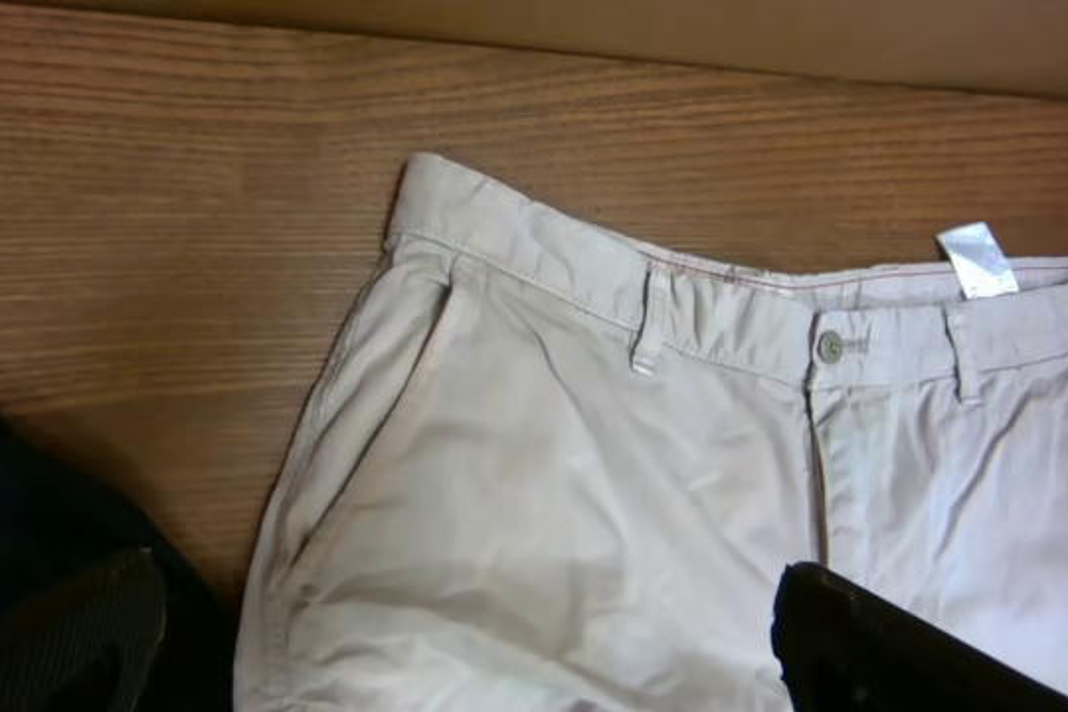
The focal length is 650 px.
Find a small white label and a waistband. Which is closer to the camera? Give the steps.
Small white label: at (970, 244), depth ≈ 36.6 cm
Waistband: at (744, 317), depth ≈ 33.1 cm
Depths: 33.1 < 36.6
Closer: waistband
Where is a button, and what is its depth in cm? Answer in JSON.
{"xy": [829, 343], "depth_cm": 33.7}
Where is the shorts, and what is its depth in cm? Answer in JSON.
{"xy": [622, 422], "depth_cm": 30.9}
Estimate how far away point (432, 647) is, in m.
0.27
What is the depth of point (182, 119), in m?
0.28
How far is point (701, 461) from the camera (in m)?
0.32
